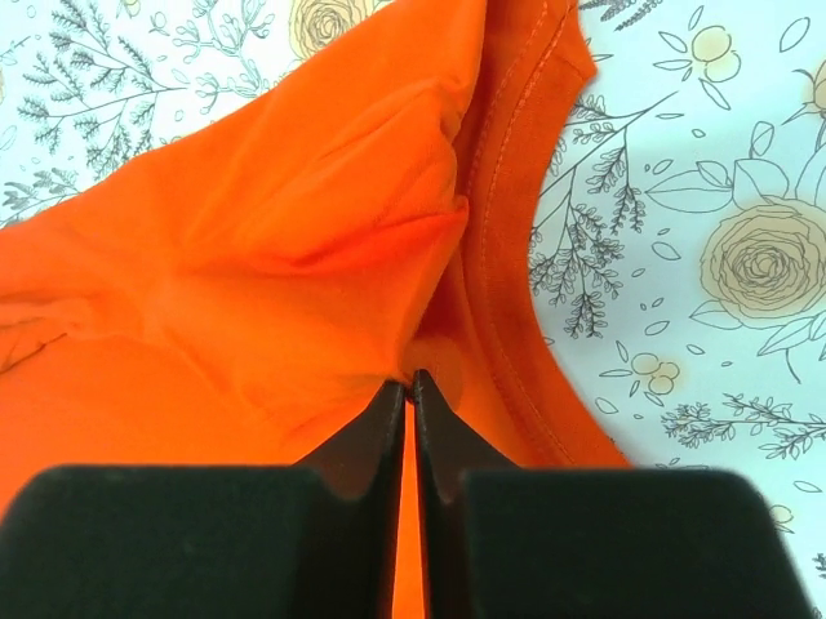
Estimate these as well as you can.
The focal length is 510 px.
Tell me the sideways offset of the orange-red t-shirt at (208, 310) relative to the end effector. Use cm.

Left by 9.0 cm

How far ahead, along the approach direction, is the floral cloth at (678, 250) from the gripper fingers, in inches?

Around 1.9 in

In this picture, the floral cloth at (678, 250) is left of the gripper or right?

Right

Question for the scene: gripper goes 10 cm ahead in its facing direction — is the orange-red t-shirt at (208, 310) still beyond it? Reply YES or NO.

NO

